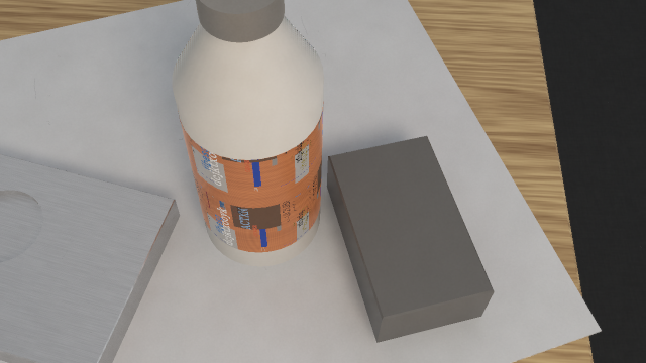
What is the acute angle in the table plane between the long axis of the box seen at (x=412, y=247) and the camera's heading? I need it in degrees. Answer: 16
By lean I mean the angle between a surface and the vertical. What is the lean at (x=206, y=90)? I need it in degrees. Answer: 28
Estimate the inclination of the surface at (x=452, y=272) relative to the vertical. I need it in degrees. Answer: 90
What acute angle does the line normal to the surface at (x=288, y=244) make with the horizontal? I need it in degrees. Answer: 1
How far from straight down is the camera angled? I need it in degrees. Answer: 33
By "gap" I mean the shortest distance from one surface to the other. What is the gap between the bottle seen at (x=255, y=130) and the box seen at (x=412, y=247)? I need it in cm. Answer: 0.7
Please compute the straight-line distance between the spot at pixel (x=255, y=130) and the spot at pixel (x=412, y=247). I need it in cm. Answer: 10.3
